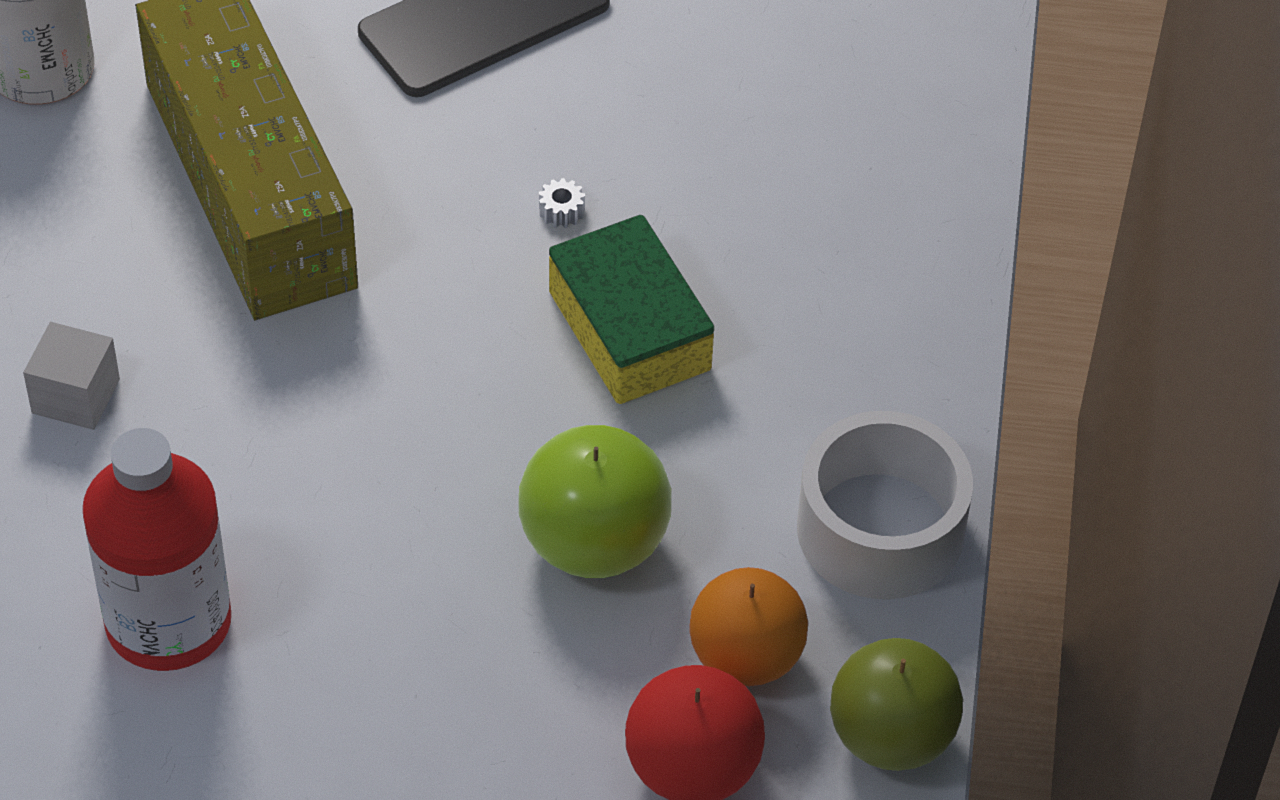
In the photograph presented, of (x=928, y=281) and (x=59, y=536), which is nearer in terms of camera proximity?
(x=59, y=536)

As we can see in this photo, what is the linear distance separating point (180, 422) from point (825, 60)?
0.473 metres

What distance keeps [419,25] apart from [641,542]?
438 millimetres

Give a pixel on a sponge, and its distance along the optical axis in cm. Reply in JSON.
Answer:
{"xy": [631, 308], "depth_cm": 187.8}

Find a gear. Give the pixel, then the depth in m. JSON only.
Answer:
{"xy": [561, 196], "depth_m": 1.974}

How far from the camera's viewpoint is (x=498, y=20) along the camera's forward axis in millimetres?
2056

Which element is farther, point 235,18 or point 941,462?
point 235,18

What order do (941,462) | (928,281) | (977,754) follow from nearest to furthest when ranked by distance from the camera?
(941,462)
(928,281)
(977,754)

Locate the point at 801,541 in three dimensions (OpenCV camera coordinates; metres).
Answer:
(0.089, 0.078, 1.826)

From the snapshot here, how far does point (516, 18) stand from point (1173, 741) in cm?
64.0

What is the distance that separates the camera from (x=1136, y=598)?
203.3 centimetres

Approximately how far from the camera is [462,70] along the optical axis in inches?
79.97

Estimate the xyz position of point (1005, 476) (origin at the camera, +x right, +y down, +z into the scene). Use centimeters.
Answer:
(30.1, 6.3, 272.6)

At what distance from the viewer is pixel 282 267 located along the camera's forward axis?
189.1 centimetres

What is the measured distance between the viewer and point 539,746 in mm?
1750

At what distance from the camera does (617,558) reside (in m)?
1.773

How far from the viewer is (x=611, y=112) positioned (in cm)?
202.3

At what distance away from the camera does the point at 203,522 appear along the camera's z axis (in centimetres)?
169.9

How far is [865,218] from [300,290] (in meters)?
0.340
